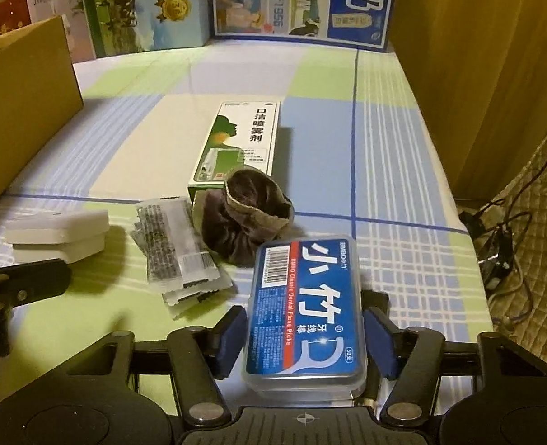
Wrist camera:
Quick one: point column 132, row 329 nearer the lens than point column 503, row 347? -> No
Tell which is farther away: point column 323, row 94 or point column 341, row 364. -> Point column 323, row 94
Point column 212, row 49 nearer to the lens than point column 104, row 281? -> No
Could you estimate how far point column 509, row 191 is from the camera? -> 25.1 inches
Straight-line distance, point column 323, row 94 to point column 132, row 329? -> 12.1 inches
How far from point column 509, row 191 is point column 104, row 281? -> 31.1 inches
